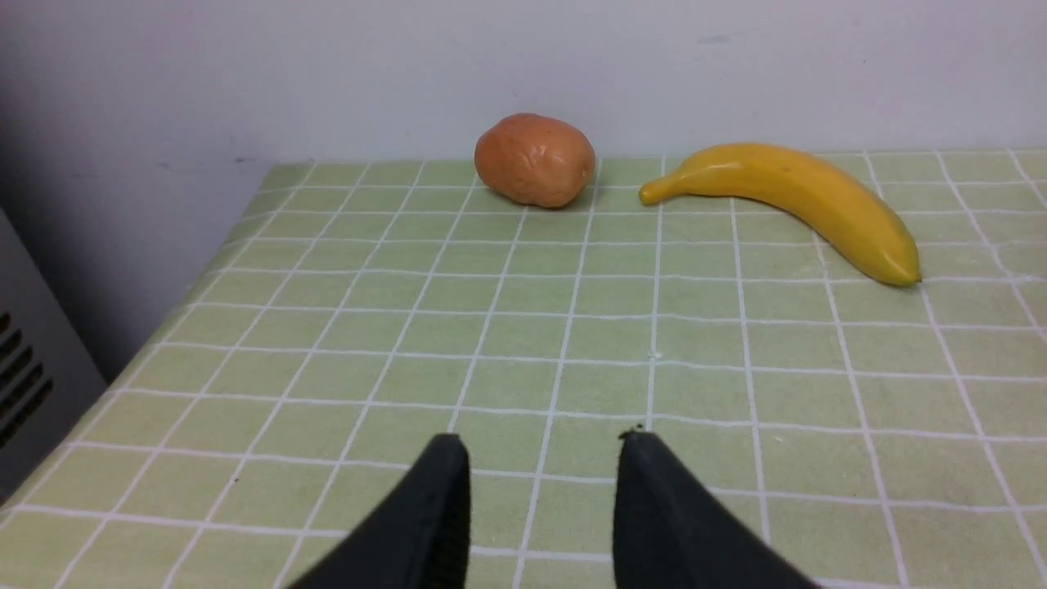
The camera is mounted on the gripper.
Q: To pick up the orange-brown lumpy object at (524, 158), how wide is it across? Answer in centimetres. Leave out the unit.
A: 5.9
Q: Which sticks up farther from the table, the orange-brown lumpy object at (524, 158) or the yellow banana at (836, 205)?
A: orange-brown lumpy object
